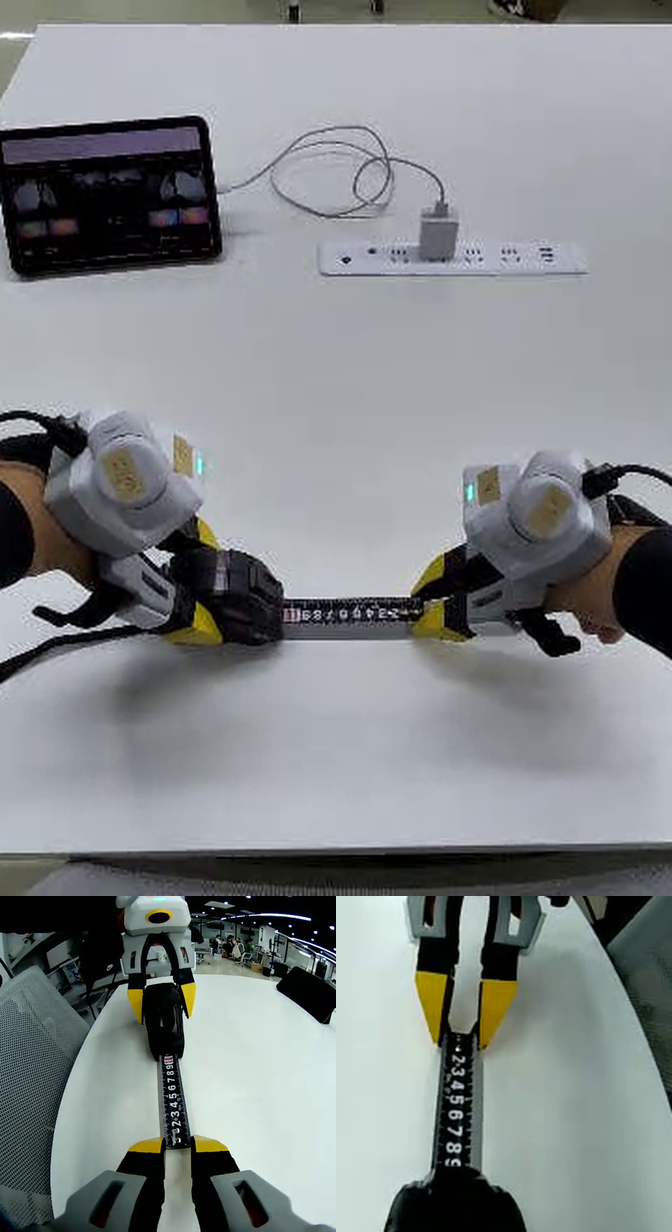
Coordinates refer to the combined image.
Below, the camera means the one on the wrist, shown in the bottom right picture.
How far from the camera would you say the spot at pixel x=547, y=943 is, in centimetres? About 34 cm
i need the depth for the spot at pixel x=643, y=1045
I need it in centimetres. About 27 cm
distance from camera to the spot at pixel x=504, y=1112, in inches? About 8 in
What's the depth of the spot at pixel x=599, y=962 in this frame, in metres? About 0.34 m
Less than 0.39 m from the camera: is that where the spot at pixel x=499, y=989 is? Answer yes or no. Yes
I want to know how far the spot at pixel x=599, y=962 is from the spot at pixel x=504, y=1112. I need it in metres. About 0.22 m
